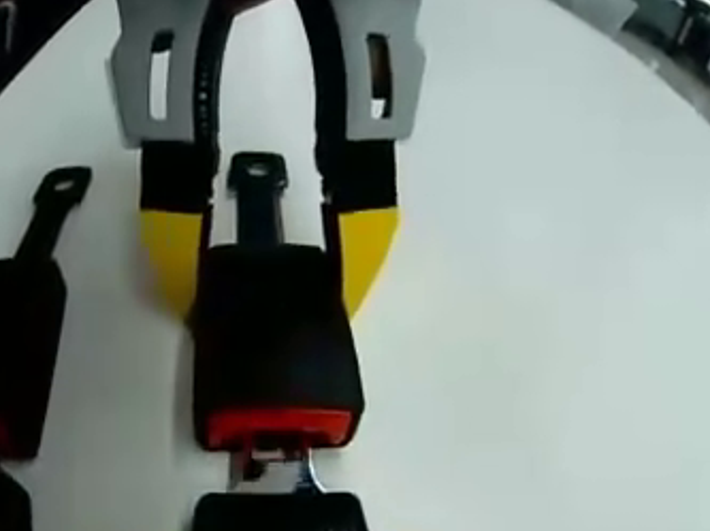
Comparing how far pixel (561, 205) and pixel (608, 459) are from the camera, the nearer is pixel (608, 459).
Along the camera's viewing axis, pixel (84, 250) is 0.180 metres out.
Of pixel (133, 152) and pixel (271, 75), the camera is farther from pixel (271, 75).
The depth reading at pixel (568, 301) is 0.228 metres.
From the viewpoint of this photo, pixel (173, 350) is 0.158 metres away.
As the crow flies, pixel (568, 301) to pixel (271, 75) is 0.262 metres.
